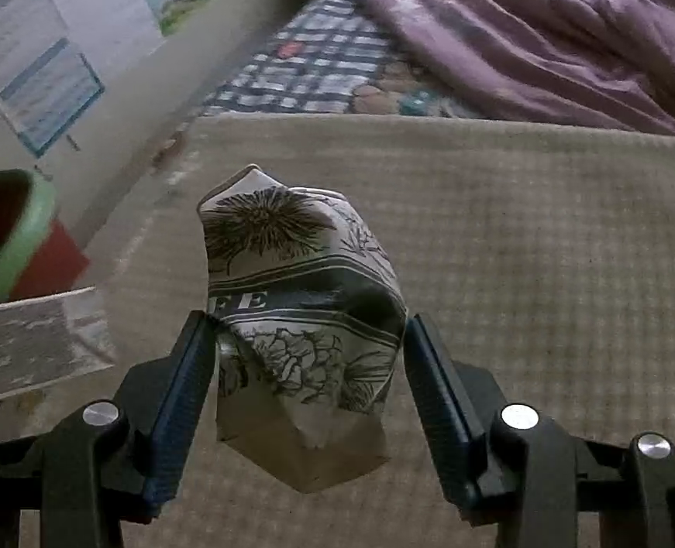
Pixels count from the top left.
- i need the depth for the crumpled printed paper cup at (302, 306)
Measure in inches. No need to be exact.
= 4
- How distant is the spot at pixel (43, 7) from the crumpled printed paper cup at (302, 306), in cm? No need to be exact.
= 176
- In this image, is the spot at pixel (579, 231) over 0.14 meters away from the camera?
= yep
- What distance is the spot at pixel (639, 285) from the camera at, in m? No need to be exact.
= 0.22
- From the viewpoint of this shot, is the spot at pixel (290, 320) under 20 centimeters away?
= yep
